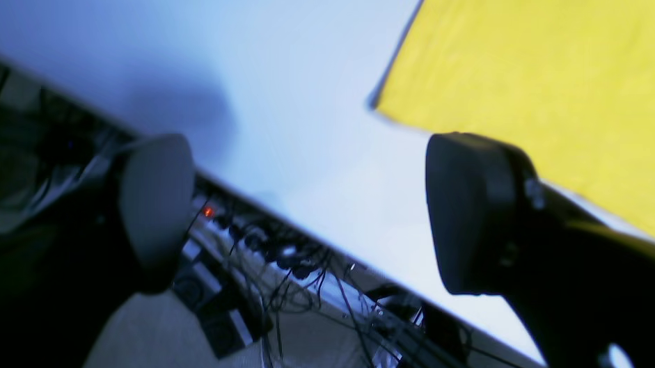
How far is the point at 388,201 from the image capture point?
0.205 m

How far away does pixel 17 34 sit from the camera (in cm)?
18.3

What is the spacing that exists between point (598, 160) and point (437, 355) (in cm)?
59.6

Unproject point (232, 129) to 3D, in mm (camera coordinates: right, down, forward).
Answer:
(-50, -29, 195)

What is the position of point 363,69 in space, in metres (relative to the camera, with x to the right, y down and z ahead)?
(0.020, -0.064, 0.209)

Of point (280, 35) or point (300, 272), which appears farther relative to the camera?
point (300, 272)

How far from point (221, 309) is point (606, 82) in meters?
0.837

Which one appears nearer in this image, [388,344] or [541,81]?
[541,81]

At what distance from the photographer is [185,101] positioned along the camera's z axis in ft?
0.633

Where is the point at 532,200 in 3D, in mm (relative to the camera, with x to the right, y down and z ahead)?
(37, 3, 71)

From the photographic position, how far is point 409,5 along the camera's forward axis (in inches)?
8.58

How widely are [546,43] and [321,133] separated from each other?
0.150 m

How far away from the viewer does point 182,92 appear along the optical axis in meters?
0.193

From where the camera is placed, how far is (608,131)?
0.227 m

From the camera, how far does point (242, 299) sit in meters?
0.883

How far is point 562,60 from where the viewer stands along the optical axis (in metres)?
0.228

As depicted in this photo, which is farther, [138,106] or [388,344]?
[388,344]

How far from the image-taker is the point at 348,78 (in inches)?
8.17

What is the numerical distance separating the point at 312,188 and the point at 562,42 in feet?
0.583

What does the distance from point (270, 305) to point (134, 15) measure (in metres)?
0.799

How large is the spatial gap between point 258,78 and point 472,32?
129 millimetres
